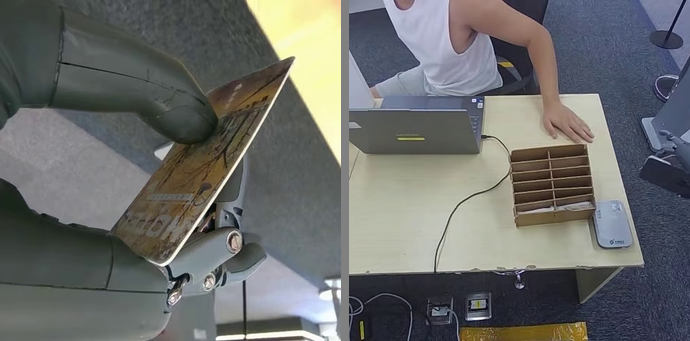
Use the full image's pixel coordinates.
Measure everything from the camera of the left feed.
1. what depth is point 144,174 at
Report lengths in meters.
1.941
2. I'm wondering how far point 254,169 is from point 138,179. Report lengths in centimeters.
73.8
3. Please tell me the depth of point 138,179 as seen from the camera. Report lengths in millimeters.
1991
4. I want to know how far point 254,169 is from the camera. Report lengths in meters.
1.683
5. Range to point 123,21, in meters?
1.153
